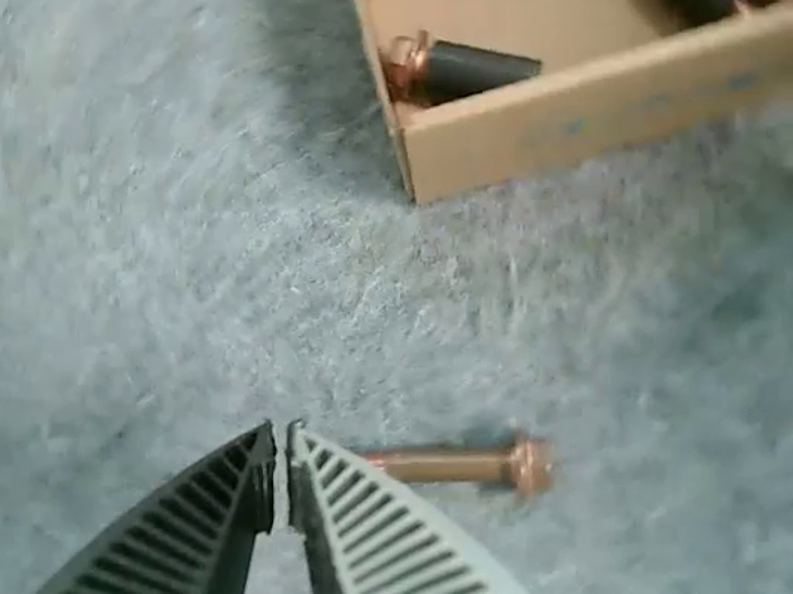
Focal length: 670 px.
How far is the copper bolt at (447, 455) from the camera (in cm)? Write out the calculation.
Physical size ≈ 5.0 cm
Edge pixels: (382, 449), (551, 466)
Apparent size = sqrt((551 - 382)^2 + (466 - 449)^2) = 170 px
Distance from the camera = focal length * physical size / apparent size = 670 * 5.0 / 170 = 19.7 cm
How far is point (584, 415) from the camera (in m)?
0.198
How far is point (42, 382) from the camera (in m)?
0.246
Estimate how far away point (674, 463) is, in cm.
19.0
